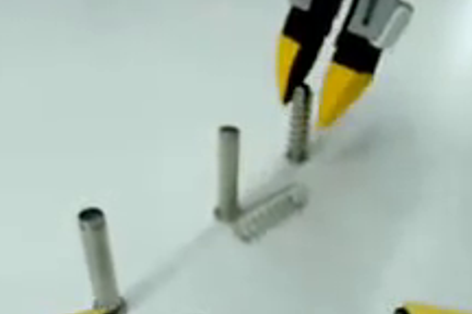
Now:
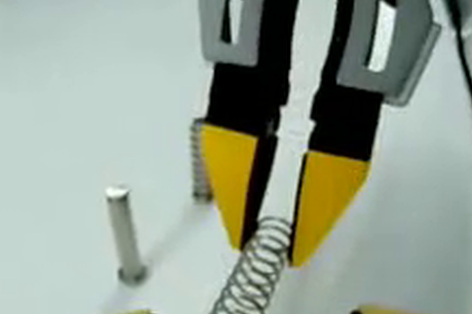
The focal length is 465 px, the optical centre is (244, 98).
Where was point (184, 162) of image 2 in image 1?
[281, 125]
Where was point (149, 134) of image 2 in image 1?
[245, 105]
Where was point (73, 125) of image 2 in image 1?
[173, 91]
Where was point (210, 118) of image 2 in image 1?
moved
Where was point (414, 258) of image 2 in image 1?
out of view
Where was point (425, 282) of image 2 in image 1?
out of view
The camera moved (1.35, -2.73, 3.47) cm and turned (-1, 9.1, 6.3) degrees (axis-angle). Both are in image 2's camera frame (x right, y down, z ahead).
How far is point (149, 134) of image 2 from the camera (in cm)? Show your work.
Same point in image 1: (245, 105)
Lens distortion: small
Without the rotation = (245, 105) rotated by (1, -9.1, -6.3) degrees = (171, 101)
Shift in y = 101 - 134 = -33 px
Pixels from centre = 101 - 98 = 3 px
Depth = (focal length * move down - pixels from centre * move ahead) / shift = (465 * (-2.73) - 3 * 3.47) / (-33) = (-1269.45 - 10.41) / (-33) = -1279.86 / (-33) = 38.8 cm
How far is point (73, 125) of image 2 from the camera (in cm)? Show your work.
Same point in image 1: (173, 91)
Lens distortion: too large to triangulate
Depth ≈ 40.0 cm
